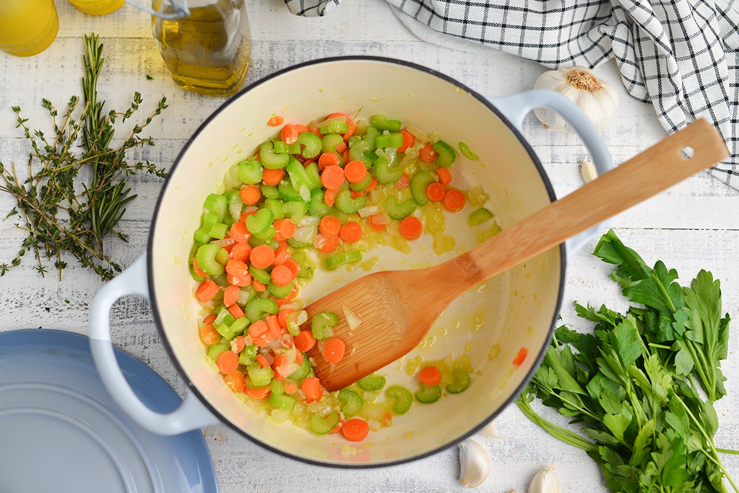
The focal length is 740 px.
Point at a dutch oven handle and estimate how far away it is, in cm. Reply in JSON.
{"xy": [114, 374], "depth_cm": 44.6}
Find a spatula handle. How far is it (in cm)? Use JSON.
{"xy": [601, 199], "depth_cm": 42.2}
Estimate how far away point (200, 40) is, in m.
0.51
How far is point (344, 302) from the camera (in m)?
0.53
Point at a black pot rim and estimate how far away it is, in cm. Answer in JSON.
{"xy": [326, 61], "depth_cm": 47.8}
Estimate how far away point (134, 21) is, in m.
0.58
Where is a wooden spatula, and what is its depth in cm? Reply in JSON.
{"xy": [494, 256], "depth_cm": 44.8}
